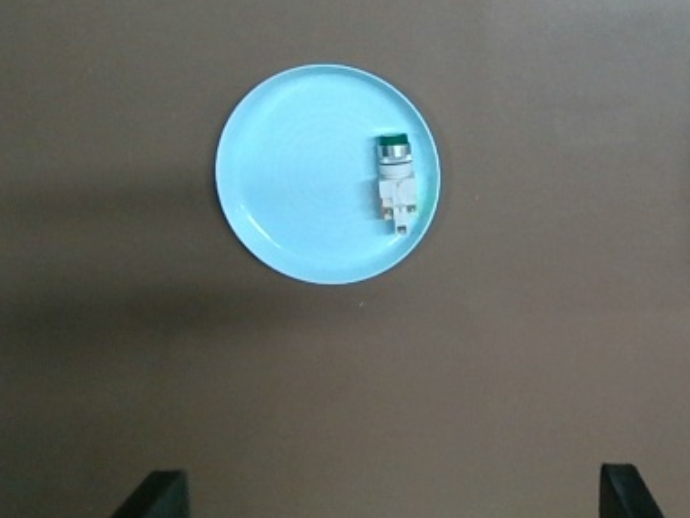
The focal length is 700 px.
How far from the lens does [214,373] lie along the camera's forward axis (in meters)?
0.662

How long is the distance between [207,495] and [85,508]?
0.389 feet

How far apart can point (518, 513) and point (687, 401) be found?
0.643 ft

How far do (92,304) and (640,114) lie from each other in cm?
50.5

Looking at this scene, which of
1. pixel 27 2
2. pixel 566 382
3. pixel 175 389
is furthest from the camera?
pixel 175 389

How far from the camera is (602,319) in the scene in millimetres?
608

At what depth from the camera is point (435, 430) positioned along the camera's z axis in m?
0.658

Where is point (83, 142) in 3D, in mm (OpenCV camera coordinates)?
(-216, -98, 610)

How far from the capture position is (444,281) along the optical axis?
61.4 centimetres

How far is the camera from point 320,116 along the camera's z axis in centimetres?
57.9

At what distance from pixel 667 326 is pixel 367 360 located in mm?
275

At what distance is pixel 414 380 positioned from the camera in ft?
2.115

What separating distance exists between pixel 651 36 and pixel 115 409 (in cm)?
57.8

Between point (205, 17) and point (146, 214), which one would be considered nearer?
point (205, 17)

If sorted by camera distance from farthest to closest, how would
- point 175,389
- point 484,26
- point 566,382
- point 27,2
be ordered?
point 175,389
point 566,382
point 27,2
point 484,26

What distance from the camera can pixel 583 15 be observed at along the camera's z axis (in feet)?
1.751

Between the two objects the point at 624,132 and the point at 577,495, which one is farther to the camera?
the point at 577,495

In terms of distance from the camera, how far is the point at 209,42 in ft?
1.883

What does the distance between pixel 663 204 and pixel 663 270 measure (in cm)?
6.1

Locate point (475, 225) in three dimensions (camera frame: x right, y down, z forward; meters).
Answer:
(0.113, -0.029, 0.596)

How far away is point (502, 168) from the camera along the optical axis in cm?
57.8

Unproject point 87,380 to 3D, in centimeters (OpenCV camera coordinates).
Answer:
(-23.1, 10.9, 67.7)
